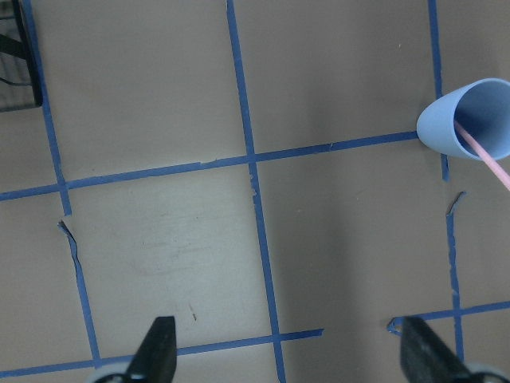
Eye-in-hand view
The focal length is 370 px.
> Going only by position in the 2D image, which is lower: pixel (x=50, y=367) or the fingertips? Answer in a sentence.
In the 2D image, pixel (x=50, y=367) appears lower than the fingertips.
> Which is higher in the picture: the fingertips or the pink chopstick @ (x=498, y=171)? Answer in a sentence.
In the picture, the pink chopstick @ (x=498, y=171) appears higher than the fingertips.
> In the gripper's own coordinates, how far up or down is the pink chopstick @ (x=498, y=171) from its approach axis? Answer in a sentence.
It's 58 mm up.
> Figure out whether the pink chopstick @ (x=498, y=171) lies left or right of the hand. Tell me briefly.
Right!
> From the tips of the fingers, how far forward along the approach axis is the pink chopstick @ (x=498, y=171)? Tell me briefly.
Close to 193 mm.
